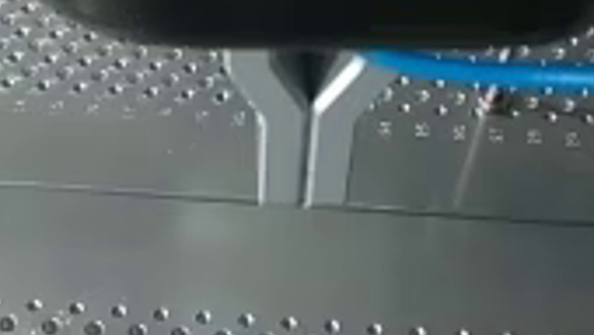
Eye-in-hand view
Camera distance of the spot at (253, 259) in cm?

roughly 51.9 cm

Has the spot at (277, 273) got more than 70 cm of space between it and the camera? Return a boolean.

false

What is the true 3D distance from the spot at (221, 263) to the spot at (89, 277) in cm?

roughly 6.4 cm

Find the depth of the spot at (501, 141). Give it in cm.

roughly 57.9 cm

